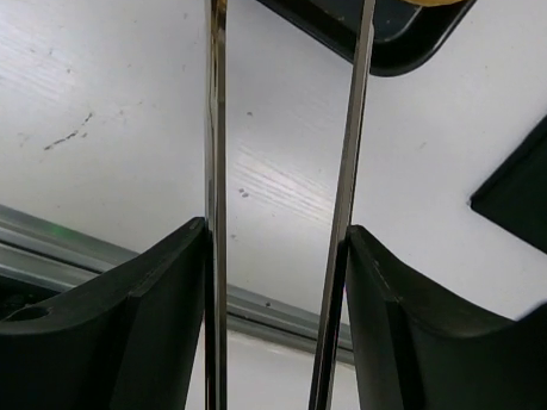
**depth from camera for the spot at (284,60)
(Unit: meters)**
Its depth is about 0.30 meters.

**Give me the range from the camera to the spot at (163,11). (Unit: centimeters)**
Maybe 27 centimeters.

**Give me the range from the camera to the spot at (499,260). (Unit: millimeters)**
Its depth is about 452 millimeters.

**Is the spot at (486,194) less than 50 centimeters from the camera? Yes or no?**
yes

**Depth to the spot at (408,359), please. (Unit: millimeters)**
Close to 64 millimeters.

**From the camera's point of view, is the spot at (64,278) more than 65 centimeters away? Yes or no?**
no

